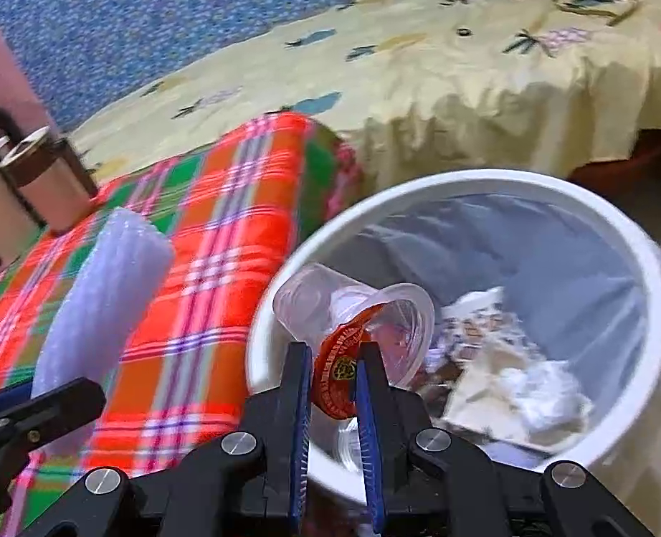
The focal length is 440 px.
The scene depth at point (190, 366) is 26.5 cm.
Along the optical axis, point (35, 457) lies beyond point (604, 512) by 19.2 cm.
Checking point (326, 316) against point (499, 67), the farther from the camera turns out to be point (499, 67).
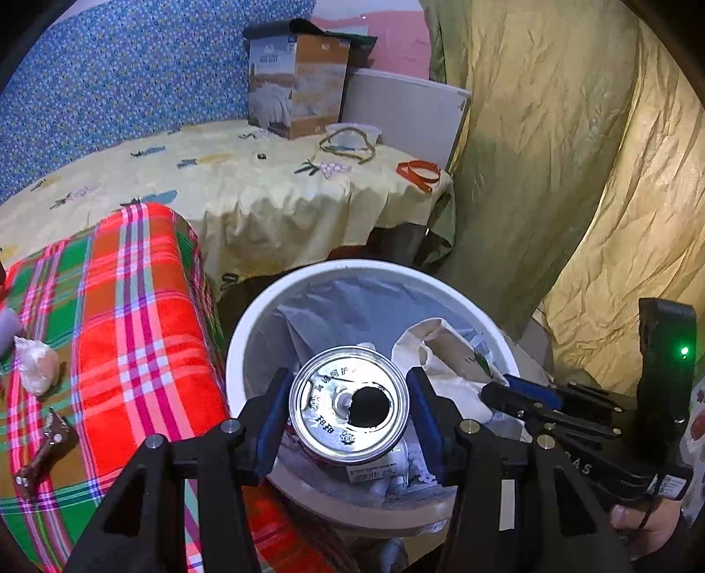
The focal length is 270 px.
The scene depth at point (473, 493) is 4.9 cm.
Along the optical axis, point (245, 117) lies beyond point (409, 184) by 37.1 cm.
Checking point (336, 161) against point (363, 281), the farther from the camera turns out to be point (336, 161).
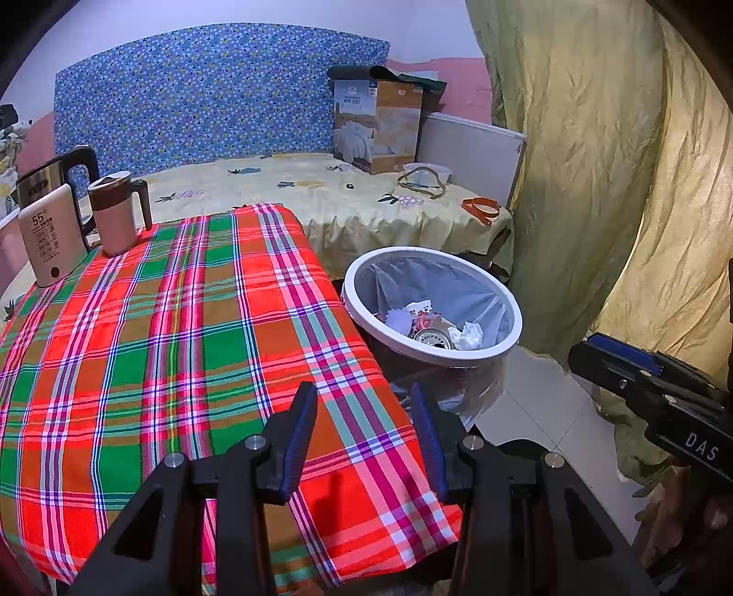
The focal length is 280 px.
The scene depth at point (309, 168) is 119.1 cm.
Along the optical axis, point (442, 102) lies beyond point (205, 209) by 45.4 cm.
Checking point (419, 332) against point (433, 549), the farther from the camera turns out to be point (419, 332).
